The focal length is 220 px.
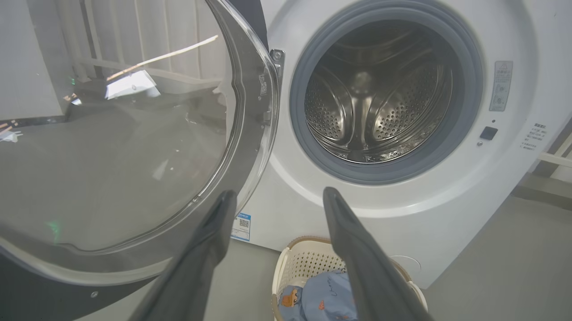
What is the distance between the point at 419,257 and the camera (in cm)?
51.1

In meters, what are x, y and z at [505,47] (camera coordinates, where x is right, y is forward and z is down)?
(0.328, 0.313, -0.162)

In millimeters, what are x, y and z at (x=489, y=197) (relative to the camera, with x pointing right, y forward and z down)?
(391, 412, 79)

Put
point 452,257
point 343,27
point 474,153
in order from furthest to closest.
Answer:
point 452,257, point 474,153, point 343,27

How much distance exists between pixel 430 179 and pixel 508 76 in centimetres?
21.1

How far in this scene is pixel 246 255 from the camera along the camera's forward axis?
603 mm

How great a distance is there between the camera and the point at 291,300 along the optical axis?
46.5 cm

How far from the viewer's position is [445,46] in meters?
0.337

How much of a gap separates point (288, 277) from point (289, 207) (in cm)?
16.6

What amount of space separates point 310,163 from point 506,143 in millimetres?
345

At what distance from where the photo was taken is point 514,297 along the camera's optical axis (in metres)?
0.593

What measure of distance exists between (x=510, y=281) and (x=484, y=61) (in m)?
0.721

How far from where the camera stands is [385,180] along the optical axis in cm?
46.1

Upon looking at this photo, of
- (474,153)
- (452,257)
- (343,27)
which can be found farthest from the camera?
(452,257)

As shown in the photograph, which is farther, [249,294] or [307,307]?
[249,294]

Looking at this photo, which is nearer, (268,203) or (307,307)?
(307,307)

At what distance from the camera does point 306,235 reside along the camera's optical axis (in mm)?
553

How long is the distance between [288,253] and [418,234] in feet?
0.947

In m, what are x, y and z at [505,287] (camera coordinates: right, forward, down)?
(0.651, 0.620, 0.387)

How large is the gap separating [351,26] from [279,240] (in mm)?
502

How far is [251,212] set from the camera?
559 mm

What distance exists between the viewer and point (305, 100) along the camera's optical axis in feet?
1.363

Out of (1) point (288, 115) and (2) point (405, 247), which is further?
(2) point (405, 247)
